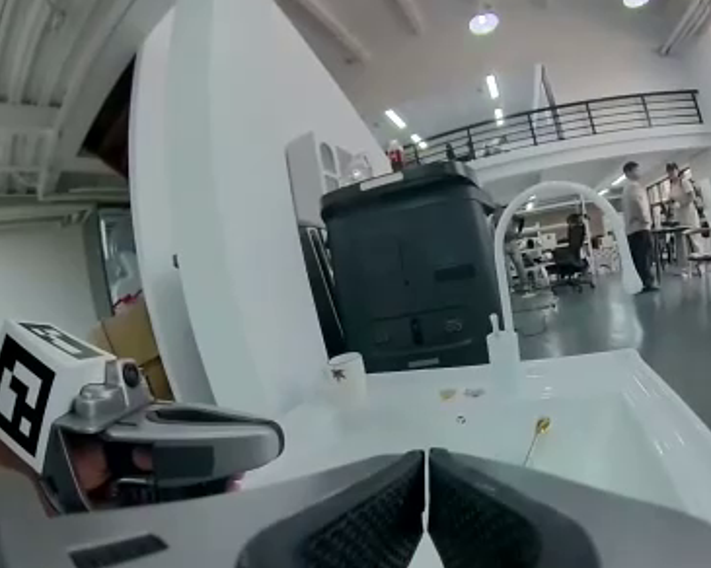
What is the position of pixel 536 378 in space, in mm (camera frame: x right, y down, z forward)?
(335, 180, 465)

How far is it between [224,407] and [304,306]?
32.2 cm

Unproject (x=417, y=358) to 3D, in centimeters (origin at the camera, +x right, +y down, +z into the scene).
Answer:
(18.5, 23.0, 86.3)

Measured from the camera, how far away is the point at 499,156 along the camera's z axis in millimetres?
5014

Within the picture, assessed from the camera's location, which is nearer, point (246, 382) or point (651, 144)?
point (246, 382)

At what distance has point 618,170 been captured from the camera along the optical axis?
398.1 centimetres

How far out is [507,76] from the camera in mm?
4642

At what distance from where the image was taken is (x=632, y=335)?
1.58 m

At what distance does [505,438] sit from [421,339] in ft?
1.46

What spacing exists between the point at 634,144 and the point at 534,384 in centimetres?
630.5

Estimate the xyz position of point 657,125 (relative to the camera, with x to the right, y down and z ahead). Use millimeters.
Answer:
(5317, -3186, 3283)

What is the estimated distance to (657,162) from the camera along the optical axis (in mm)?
3477

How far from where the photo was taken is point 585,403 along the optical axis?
14.28 inches

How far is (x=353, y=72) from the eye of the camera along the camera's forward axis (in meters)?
5.26

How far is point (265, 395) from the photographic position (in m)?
0.62

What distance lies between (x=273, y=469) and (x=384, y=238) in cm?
65.8

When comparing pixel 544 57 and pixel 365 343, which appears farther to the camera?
pixel 544 57

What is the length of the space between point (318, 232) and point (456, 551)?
1.30 meters

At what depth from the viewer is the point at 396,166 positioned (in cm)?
114.7

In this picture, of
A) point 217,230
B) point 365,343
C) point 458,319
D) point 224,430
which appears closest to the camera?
point 224,430

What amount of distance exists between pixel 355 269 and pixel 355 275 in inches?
0.72

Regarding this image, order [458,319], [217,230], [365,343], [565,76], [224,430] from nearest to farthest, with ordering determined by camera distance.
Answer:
[224,430]
[217,230]
[458,319]
[365,343]
[565,76]

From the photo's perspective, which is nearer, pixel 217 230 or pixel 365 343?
pixel 217 230
